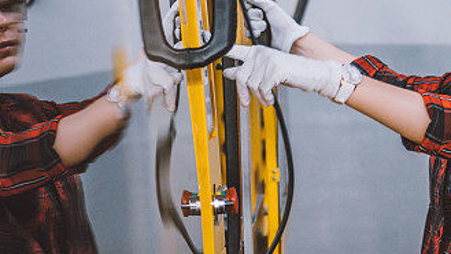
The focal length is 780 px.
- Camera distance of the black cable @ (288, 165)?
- 52.0 inches
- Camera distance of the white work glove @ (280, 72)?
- 49.3 inches
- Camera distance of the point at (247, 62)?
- 48.5 inches
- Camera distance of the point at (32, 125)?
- 35.4 inches
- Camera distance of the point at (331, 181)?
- 65.7 inches
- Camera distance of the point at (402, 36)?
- 63.4 inches
